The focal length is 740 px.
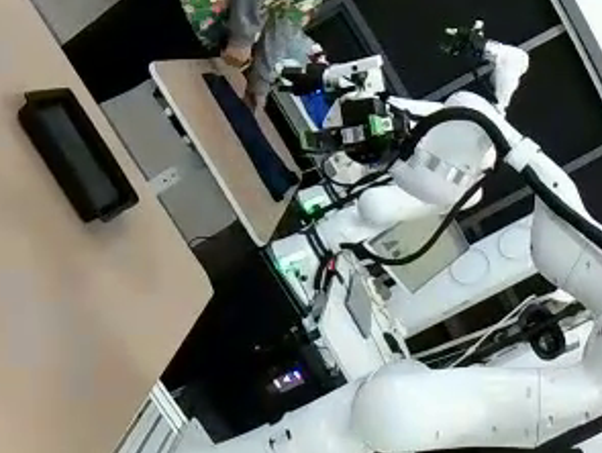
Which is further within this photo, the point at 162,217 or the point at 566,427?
the point at 162,217

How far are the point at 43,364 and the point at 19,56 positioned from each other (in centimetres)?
48.7

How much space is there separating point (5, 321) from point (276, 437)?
47.6cm

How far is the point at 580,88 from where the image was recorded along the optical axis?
15.425 feet

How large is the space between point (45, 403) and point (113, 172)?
42.1 centimetres

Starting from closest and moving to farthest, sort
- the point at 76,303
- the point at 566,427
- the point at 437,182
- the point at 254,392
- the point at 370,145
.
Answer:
1. the point at 76,303
2. the point at 566,427
3. the point at 370,145
4. the point at 437,182
5. the point at 254,392

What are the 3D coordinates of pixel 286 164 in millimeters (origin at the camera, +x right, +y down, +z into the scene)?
(-52, -231, 2729)

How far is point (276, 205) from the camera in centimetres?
239.1

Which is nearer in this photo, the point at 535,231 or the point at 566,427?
the point at 566,427

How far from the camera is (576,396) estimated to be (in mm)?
883

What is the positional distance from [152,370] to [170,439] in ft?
0.872

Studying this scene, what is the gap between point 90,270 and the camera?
0.833 meters

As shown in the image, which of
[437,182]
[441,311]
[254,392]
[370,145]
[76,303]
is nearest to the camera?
[76,303]

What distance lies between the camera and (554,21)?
4.615 m

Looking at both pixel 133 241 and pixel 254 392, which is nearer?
pixel 133 241

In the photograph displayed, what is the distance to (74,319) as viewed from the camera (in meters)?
0.752

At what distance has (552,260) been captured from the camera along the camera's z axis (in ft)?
3.255

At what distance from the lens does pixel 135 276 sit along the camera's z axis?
0.931 metres

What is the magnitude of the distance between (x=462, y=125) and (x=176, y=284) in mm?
462

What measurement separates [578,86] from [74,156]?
14.531 feet

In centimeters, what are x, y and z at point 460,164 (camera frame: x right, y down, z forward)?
(23.0, -9.3, 105.4)

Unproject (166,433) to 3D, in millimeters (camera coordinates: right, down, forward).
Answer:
(-203, 308, 1065)

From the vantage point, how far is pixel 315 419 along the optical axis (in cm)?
98.1
